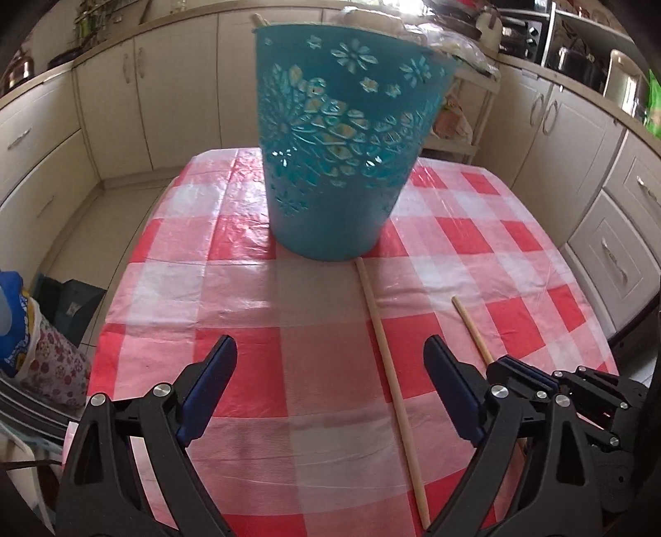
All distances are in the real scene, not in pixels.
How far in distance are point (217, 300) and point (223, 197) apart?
0.122 meters

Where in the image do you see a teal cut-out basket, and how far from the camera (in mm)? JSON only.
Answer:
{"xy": [339, 141], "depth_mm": 116}

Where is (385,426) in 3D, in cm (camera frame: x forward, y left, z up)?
(12.0, -3.1, -8.8)

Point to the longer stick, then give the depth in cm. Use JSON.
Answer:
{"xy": [391, 380], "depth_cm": 13.6}

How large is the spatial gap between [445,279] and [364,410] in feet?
0.420

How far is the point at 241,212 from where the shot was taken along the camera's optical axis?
0.724 feet

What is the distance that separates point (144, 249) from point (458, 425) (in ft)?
0.794

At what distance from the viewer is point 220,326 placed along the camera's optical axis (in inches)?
5.82

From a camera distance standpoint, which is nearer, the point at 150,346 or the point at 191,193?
the point at 150,346

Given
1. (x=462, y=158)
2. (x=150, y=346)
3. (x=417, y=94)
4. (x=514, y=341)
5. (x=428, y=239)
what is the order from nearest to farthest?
(x=417, y=94) → (x=150, y=346) → (x=514, y=341) → (x=428, y=239) → (x=462, y=158)

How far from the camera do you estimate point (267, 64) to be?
0.320ft

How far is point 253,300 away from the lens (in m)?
0.164

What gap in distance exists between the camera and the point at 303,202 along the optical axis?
0.511 feet

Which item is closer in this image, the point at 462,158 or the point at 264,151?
the point at 264,151

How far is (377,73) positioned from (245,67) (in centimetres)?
93.6

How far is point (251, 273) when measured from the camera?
178 mm

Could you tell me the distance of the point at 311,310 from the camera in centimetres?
16.6

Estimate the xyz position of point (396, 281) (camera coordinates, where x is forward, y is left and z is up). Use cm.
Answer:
(19.1, -5.2, -1.0)

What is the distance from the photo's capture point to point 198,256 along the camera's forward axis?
0.181 meters
